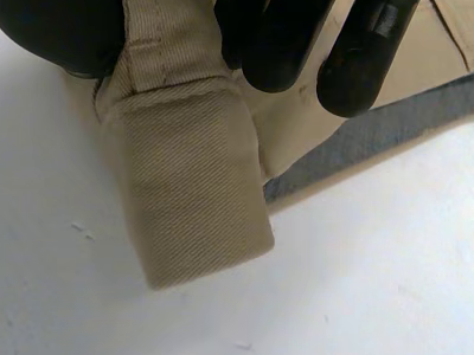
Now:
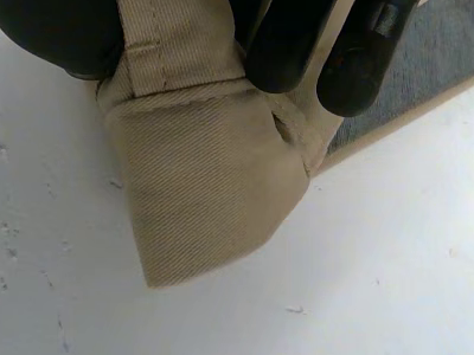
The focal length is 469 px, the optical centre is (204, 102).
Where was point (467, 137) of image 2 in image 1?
[422, 177]
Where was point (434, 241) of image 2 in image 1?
[384, 279]
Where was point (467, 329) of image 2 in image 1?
out of view
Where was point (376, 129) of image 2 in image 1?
[333, 170]
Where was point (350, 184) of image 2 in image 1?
[304, 223]
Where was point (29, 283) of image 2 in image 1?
out of view
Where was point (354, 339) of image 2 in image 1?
out of view
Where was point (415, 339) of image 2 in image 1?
out of view
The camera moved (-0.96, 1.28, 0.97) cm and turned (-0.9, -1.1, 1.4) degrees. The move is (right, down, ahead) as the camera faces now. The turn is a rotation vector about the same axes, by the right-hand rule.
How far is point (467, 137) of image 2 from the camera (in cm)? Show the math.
In image 1: (422, 177)
Lens distortion: small
Without the rotation = (422, 177) rotated by (0.9, 1.1, -1.4) degrees = (434, 165)
Shift in x = 434 − 467 = -33 px
Pixels from centre = 434 − 204 = 230 px
Depth = (focal length × move right − pixels from centre × move ahead) / shift = (469 × (-0.96) − 230 × 0.97) / (-33) = (-450.24 − 223.1) / (-33) = -673.34 / (-33) = 20.4 cm
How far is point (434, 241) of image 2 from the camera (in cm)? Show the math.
In image 1: (384, 279)
Lens distortion: small
Without the rotation = (384, 279) rotated by (0.9, 1.1, -1.4) degrees = (398, 267)
Shift in x = 398 − 434 = -36 px
Pixels from centre = 398 − 204 = 194 px
Depth = (focal length × move right − pixels from centre × move ahead) / shift = (469 × (-0.96) − 194 × 0.97) / (-36) = (-450.24 − 188.18) / (-36) = -638.42 / (-36) = 17.7 cm
